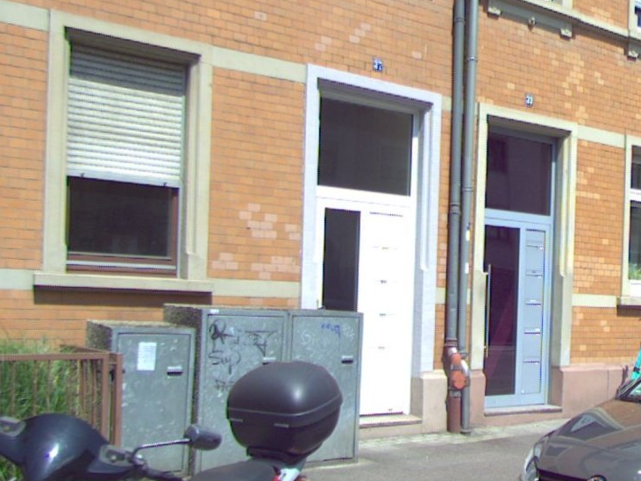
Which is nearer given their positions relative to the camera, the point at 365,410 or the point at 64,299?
the point at 64,299

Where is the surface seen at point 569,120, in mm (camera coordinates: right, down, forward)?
(2951, -1363, 10112)

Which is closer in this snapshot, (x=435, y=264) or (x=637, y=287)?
(x=435, y=264)

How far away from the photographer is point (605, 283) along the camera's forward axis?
10.5m

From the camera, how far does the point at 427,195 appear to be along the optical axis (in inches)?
357

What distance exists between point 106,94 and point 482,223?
4.07m

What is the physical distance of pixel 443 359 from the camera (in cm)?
911

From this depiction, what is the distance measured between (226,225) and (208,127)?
0.83 metres

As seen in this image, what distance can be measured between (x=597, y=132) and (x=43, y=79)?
6394 millimetres

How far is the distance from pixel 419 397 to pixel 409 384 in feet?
0.67

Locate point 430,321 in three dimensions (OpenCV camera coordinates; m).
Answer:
(1.16, 0.81, 9.00)

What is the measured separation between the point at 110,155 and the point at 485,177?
5523mm

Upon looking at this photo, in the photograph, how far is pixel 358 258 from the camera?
345 inches

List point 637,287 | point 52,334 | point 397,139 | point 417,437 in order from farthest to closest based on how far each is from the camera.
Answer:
point 637,287 > point 397,139 > point 417,437 > point 52,334

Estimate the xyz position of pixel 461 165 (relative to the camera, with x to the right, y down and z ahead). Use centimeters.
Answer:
(151, -77, 923)

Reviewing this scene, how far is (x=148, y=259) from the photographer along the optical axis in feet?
25.5

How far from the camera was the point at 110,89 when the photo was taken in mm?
7688

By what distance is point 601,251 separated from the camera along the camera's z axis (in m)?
10.4

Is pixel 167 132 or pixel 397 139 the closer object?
pixel 167 132

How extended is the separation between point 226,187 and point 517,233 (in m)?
3.74

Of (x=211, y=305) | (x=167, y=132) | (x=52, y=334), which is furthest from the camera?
(x=167, y=132)

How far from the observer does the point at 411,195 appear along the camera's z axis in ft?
30.0

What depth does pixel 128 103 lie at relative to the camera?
25.5 ft
